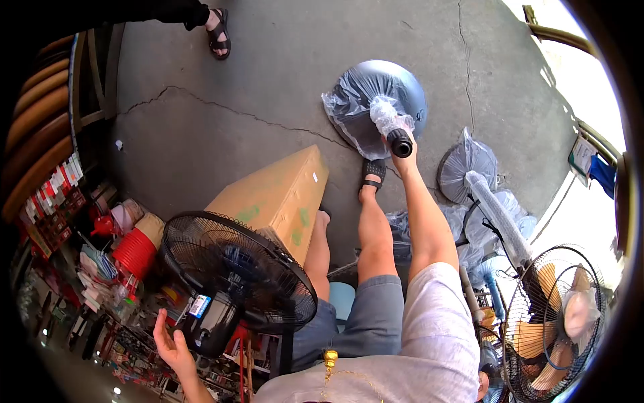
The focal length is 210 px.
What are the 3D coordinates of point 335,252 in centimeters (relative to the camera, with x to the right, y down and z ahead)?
(12.4, 31.0, 127.2)

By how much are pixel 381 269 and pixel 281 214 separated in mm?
305

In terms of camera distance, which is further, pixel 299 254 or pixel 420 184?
pixel 299 254

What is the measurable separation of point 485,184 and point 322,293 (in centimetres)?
79.6

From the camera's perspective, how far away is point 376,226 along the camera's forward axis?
67.5 centimetres

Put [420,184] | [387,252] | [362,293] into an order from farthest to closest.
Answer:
[387,252] → [362,293] → [420,184]

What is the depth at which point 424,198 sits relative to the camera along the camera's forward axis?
0.348m

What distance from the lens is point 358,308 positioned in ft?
1.630

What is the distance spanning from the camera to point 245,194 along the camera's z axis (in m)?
0.688

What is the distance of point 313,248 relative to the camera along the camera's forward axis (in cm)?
81.7

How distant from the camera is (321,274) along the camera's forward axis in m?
0.738

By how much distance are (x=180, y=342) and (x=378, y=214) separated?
2.316ft

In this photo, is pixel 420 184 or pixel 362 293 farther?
pixel 362 293

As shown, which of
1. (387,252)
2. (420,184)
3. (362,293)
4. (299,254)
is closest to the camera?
(420,184)

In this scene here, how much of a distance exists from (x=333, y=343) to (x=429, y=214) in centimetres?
40.6

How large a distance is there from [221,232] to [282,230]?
135 mm

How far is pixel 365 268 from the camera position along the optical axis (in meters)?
0.560

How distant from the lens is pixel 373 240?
0.621 m

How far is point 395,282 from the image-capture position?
19.44 inches

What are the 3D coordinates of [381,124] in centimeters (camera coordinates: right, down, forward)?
(16.4, -19.8, 47.0)

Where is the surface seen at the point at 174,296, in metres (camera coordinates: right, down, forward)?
(-1.755, 1.150, 1.920)

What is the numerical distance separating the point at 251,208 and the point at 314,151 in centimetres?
37.0
